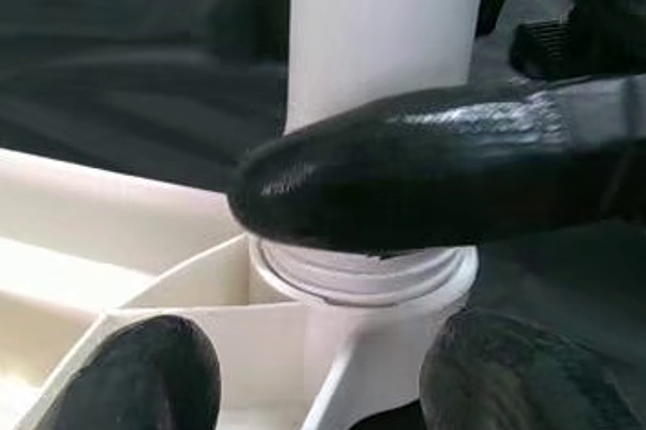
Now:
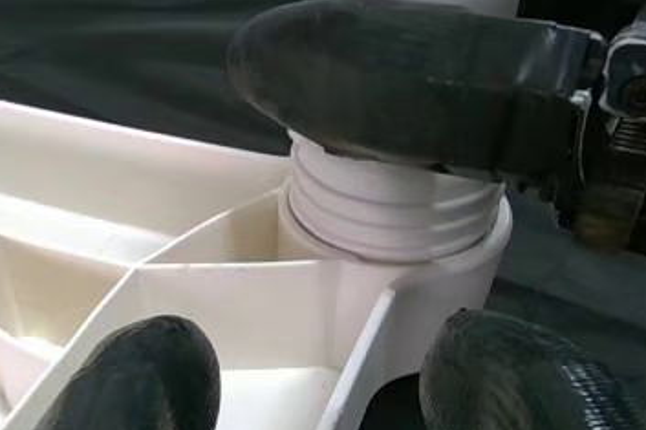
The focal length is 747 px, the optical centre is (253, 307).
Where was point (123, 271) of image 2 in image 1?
[95, 317]
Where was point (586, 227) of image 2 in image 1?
moved
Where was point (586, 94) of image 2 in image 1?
moved
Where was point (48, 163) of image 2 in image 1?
[24, 205]
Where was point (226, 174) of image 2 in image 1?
[199, 215]
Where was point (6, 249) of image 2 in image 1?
out of view
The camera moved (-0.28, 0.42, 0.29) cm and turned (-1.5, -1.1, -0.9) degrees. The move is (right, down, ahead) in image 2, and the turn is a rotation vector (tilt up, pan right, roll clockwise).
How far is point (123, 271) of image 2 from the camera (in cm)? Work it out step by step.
In image 1: (95, 317)
Lens distortion: small
With the camera's turn undone = (95, 317) rotated by (1.5, 1.1, 0.9) degrees = (110, 295)
Shift in y = 295 − 271 = 24 px
Pixels from centre = 295 − 307 = -12 px
Depth = (focal length × move down − pixels from centre × move ahead) ÷ shift = (747 × 0.42 − (-12) × 0.29) ÷ 24 = (313.74 − (-3.48)) ÷ 24 = 317.22 ÷ 24 = 13.2 cm
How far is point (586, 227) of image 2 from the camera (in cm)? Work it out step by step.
In image 1: it moved, so can't triangulate
Depth ≈ 10.8 cm
